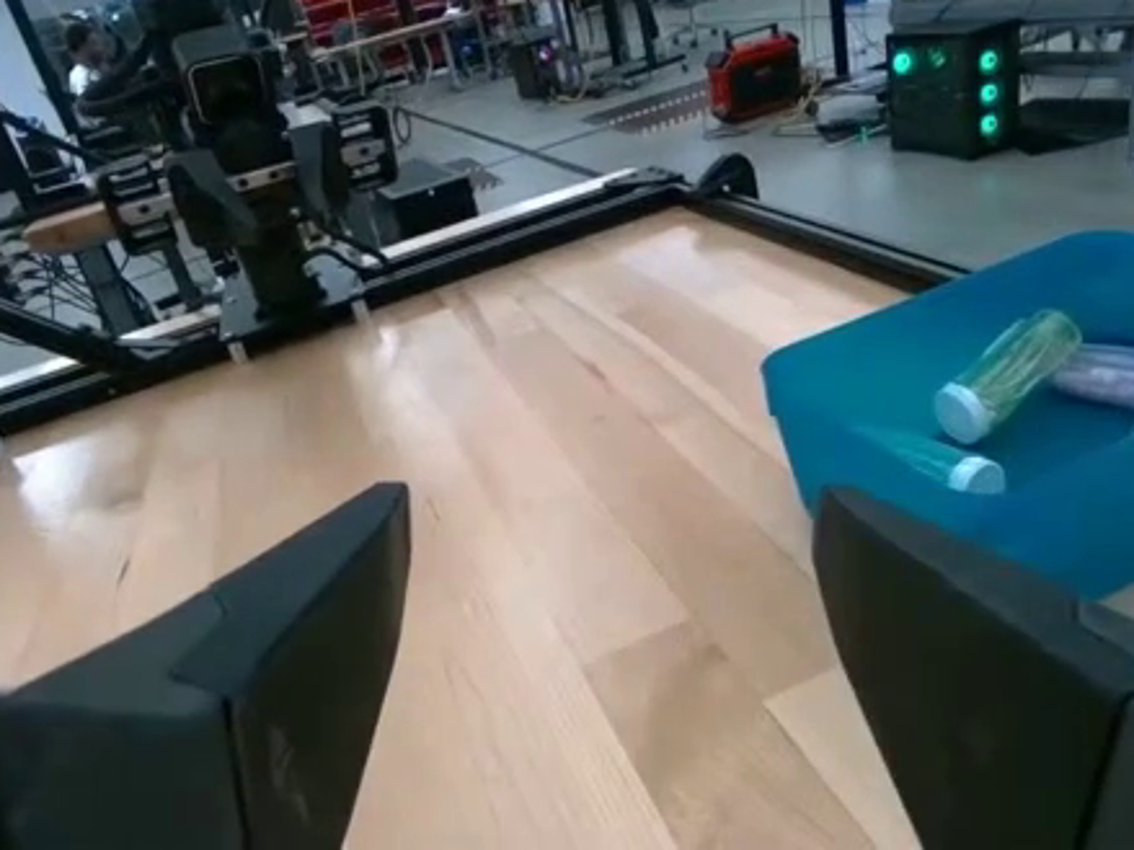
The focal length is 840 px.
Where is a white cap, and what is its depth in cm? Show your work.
Location: (962, 412)
Endpoints: (938, 391), (982, 435)
Apparent size = √((982 − 938)² + (435 − 391)²) = 62 px
Actual size ≈ 2.6 cm
Depth = focal length × actual size ÷ apparent size = 840 × 2.6 ÷ 62 = 35.2 cm
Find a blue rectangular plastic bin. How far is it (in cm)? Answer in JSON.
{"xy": [1122, 499], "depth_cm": 25.8}
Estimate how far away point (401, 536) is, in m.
0.101
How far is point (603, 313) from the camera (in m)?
0.615
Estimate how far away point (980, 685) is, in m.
0.072
